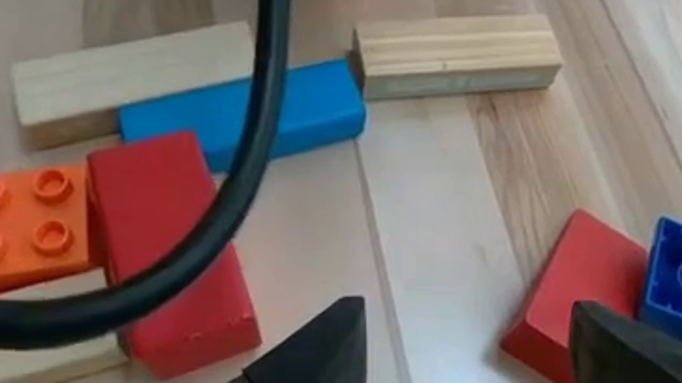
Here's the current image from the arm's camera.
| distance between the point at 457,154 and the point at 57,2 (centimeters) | 15.7 |
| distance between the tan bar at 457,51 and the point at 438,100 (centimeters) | 1.9 |
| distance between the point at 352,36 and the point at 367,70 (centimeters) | 2.1 |
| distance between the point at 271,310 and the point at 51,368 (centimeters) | 5.9 |
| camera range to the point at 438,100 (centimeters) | 22.8 |
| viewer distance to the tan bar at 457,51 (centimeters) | 21.9 |
